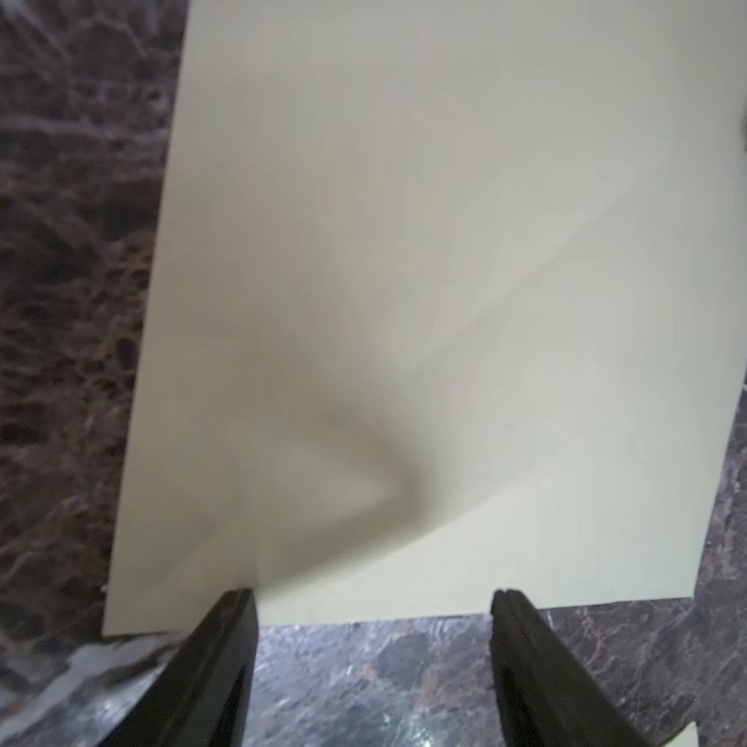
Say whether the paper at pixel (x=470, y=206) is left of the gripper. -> No
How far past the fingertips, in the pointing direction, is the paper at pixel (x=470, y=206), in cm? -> 5.1 cm
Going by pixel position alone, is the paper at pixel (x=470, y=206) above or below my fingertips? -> Above
